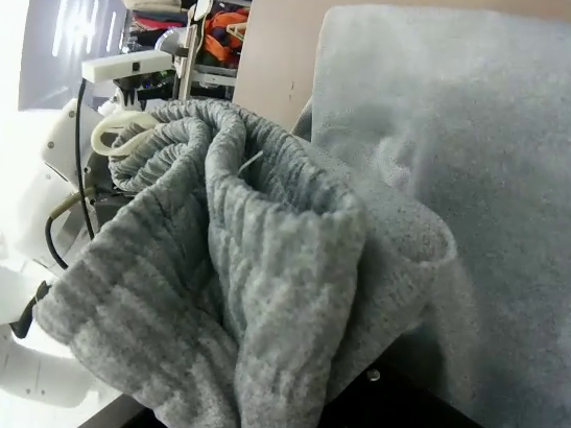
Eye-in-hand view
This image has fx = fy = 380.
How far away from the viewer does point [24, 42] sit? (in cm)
285.3 centimetres

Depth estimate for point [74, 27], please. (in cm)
378.5 centimetres

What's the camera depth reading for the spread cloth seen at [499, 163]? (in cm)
15.7 centimetres

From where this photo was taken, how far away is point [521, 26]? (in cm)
13.8 centimetres

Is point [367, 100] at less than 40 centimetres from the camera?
Yes

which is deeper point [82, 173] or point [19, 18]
Point [19, 18]

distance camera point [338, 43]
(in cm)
27.1 centimetres

